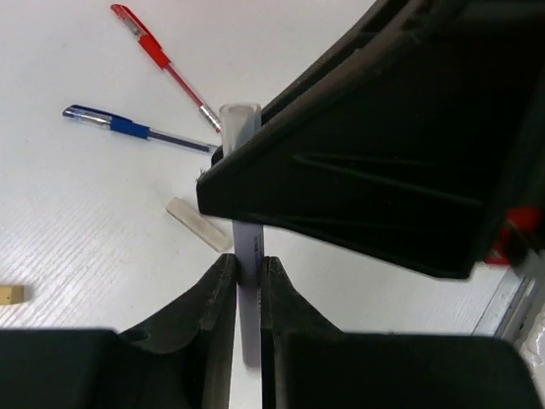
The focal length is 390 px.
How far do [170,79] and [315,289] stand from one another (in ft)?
0.700

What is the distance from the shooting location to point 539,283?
370mm

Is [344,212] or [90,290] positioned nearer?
[344,212]

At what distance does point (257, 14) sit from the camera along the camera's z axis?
354 mm

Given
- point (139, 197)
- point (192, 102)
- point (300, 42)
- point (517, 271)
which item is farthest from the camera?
point (300, 42)

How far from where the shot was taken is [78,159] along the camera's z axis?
0.295 meters

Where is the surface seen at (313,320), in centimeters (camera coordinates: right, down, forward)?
(0.9, 2.6, 8.4)

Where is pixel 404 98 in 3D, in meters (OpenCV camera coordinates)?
(0.031, -0.025, 0.091)

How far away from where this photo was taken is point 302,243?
325 millimetres

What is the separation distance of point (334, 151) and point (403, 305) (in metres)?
0.272

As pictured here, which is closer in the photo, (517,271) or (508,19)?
(508,19)

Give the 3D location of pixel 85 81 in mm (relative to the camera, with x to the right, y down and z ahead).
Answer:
(-150, -99, 307)

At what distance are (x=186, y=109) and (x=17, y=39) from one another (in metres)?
0.141

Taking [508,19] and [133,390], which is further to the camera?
[508,19]

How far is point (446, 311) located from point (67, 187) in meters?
0.336

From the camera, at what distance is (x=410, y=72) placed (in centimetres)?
8.7

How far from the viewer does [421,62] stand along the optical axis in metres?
0.086

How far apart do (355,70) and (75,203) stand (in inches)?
10.32

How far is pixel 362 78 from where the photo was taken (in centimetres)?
9.0

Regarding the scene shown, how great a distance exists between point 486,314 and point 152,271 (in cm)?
30.0

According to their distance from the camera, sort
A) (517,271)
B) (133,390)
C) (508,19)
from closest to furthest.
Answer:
(133,390) → (508,19) → (517,271)

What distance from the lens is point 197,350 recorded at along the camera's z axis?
6.5cm

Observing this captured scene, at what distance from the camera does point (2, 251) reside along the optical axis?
271 mm
